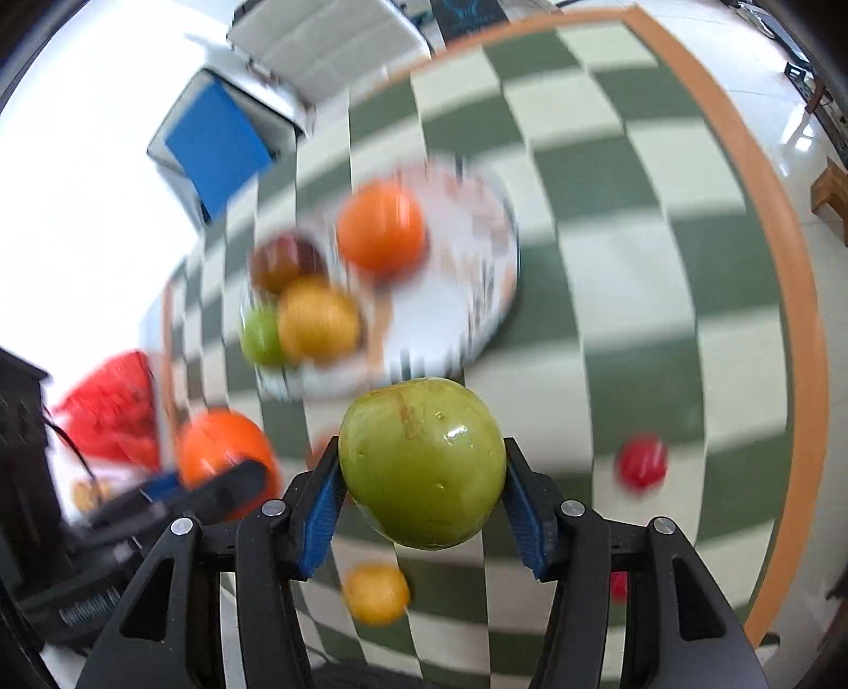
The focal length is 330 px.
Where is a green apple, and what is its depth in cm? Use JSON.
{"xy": [422, 455], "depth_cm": 8.7}
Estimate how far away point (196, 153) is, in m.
0.68
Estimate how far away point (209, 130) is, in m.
0.63
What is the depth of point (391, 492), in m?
0.09
